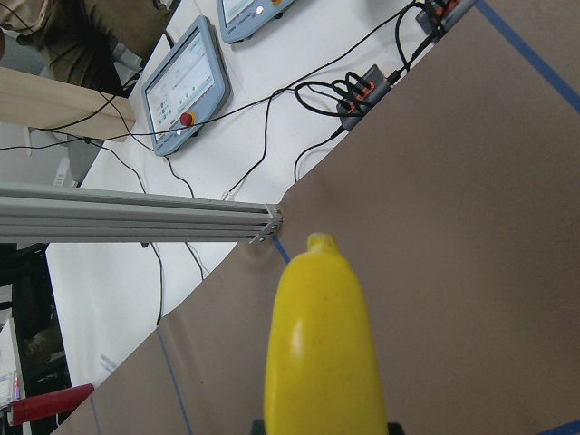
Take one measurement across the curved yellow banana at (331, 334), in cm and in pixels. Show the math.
Real size: about 3.3 cm
Endpoints: (270, 334), (371, 334)
Size in pixels = 371 - 270 = 101 px
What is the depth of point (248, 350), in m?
0.68
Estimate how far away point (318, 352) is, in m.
0.13
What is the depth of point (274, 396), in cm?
12.6
